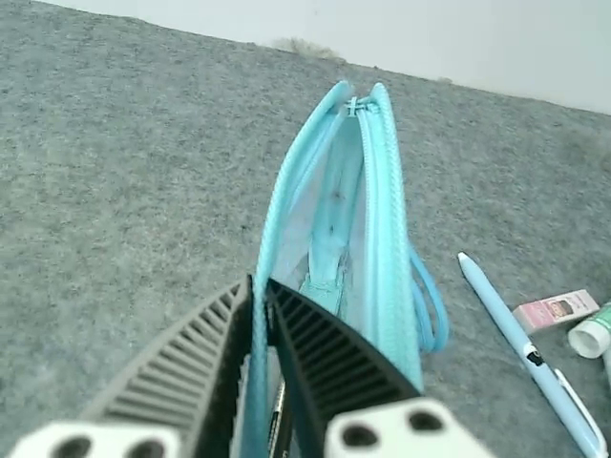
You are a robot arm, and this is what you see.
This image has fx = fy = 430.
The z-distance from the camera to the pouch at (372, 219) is 0.140 metres.
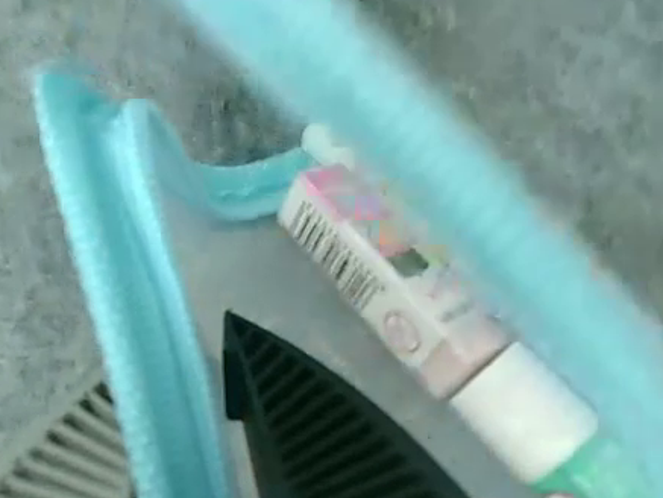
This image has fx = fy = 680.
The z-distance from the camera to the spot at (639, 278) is 0.193 metres.
